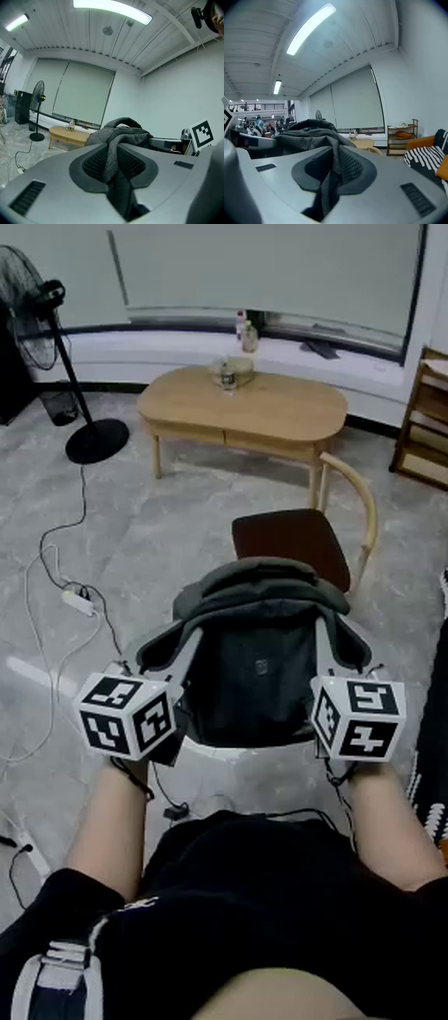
Give the depth of the spot at pixel (x=381, y=128) relative to the camera. Answer in a sentence.
The range from the camera to the spot at pixel (x=381, y=128) is 2.21 metres.
How far is it from the spot at pixel (x=308, y=86) over to the spot at pixel (x=331, y=98)? Answer in a sentence.
The Euclidean distance from the spot at pixel (x=308, y=86) to the spot at pixel (x=331, y=98) measures 1.82 metres.
How far away does the spot at pixel (x=331, y=98) sit from the point where this was shot? Answer in a sentence.
The spot at pixel (x=331, y=98) is at a depth of 3.24 metres.
Find out if the spot at pixel (x=314, y=156) is farther than 0.04 metres from the camera
Return a boolean.
True
Give the depth of the spot at pixel (x=343, y=91) relative to the camera. Answer in a sentence.
In this image, the depth of the spot at pixel (x=343, y=91) is roughly 2.84 metres.
How far away does the spot at pixel (x=340, y=112) sit from the point where this was shot? Answer in a sentence.
The spot at pixel (x=340, y=112) appears at a camera distance of 3.00 metres.
Compute the depth of the spot at pixel (x=313, y=94) in camera coordinates. Answer in a sentence.
In this image, the depth of the spot at pixel (x=313, y=94) is roughly 4.09 metres.
Quick sanity check: the spot at pixel (x=308, y=86) more than 2 metres out from the camera? Return a boolean.
True
